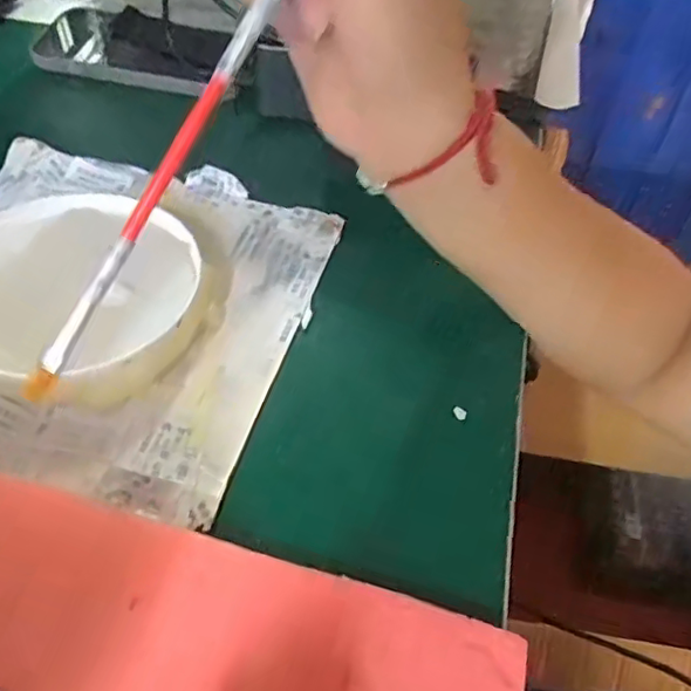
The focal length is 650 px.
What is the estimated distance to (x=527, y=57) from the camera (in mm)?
464

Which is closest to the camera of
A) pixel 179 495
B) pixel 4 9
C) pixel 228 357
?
pixel 179 495

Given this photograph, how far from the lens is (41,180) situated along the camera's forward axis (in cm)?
38.1

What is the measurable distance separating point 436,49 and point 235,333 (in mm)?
155

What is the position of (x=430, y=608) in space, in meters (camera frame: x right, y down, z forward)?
(0.029, 0.091, 0.221)

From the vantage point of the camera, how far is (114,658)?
0.207 metres

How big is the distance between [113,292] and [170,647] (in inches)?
6.42

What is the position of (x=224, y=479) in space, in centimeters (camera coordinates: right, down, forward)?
(-4.9, 5.4, 26.1)

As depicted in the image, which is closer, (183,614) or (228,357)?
(183,614)

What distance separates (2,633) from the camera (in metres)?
0.208

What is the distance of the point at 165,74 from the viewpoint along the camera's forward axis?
0.444m

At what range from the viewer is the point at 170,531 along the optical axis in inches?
9.26

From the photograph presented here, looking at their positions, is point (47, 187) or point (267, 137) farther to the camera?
point (267, 137)

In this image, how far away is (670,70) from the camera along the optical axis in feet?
4.102

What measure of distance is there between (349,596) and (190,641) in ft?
0.178

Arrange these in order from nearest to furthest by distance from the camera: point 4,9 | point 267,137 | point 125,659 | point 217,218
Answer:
point 125,659, point 217,218, point 267,137, point 4,9

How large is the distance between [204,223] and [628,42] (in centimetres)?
117.5

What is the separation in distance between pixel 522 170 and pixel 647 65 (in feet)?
3.900

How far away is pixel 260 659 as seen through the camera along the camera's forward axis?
0.206m

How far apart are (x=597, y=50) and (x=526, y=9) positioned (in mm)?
986

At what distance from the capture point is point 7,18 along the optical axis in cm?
51.3

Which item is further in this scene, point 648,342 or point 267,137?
point 267,137

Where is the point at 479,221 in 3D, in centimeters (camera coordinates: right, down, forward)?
(5.6, -5.1, 27.5)
